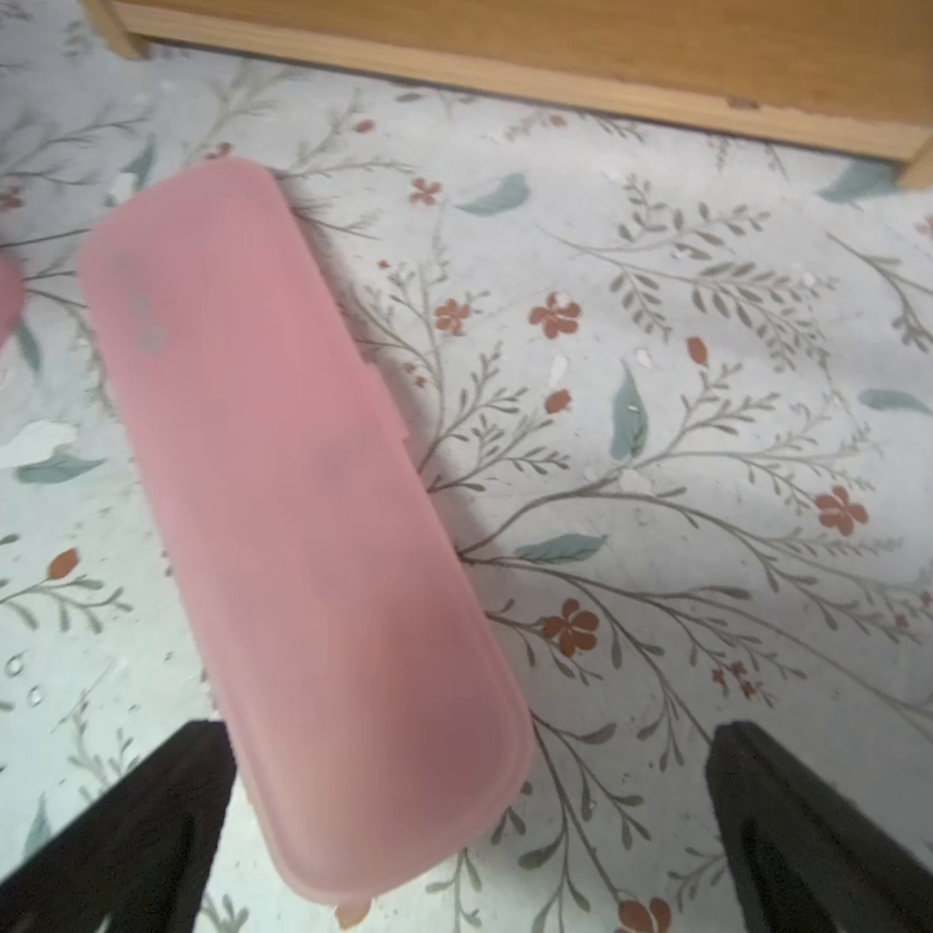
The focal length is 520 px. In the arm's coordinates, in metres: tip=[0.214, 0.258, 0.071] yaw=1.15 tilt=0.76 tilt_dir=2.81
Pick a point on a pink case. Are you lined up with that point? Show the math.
Pink case: pixel (369, 697)
Where the gripper would land if lowered vertically: (489, 713)
Error right in the picture ≈ -0.034 m
Error up in the picture ≈ 0.003 m
Picture right, in the arm's axes = (cos(yaw), sin(yaw)) = (cos(1.15), sin(1.15)) = (0.408, 0.913)
Picture up, in the arm's axes = (-sin(yaw), cos(yaw)) = (-0.913, 0.408)
Move = error right × picture right + error up × picture up = -0.034 × (0.408, 0.913) + 0.003 × (-0.913, 0.408) = (-0.017, -0.030) m
Target = tip + move = (0.214, 0.258) + (-0.017, -0.030) = (0.197, 0.228) m
Length of the move = √((-0.017)² + (-0.030)²) = 0.034 m
Lined up (within 0.02 m)? 0.034 ≥ 0.02, so no
